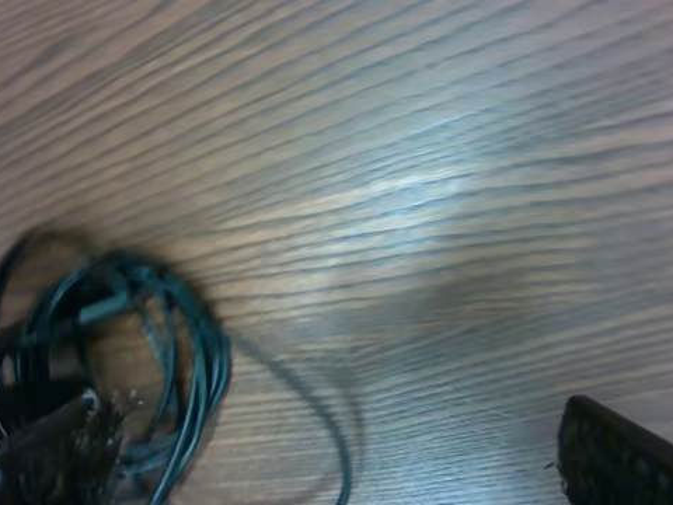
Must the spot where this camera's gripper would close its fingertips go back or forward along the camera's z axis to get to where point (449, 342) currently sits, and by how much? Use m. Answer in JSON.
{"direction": "forward", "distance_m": 0.112}

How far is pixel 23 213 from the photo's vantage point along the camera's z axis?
0.850 feet

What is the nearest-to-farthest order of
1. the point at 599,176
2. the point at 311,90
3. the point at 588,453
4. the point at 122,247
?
the point at 588,453
the point at 599,176
the point at 311,90
the point at 122,247

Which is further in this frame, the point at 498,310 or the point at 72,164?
the point at 72,164

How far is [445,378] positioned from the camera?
0.208 metres

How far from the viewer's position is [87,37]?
243 mm

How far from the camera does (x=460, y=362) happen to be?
20.6 cm

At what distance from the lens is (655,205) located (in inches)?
7.22

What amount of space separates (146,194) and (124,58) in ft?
0.237

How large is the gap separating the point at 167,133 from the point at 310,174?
0.080 m

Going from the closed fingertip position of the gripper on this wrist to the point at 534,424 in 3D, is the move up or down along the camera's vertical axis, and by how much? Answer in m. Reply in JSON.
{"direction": "down", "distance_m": 0.042}

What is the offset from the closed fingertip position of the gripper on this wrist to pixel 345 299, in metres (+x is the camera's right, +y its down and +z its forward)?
(0.003, -0.012, 0.122)

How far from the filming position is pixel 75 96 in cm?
24.7

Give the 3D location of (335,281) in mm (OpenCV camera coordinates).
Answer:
(0, 14, 218)

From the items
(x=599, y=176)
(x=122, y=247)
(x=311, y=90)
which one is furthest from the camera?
(x=122, y=247)

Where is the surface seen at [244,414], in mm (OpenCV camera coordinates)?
(-47, 83, 233)

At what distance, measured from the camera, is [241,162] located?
22.6cm

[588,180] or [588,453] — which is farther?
[588,180]

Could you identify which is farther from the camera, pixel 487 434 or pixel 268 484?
pixel 268 484

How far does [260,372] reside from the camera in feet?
0.753

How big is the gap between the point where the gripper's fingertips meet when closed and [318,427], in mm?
139

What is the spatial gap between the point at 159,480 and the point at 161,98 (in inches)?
7.94

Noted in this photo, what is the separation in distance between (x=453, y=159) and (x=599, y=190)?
0.204 ft

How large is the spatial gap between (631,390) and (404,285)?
0.106 meters

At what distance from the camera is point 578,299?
192 millimetres

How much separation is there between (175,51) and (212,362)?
15.9 cm

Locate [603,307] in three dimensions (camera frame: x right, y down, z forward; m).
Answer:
(0.114, 0.024, 0.190)
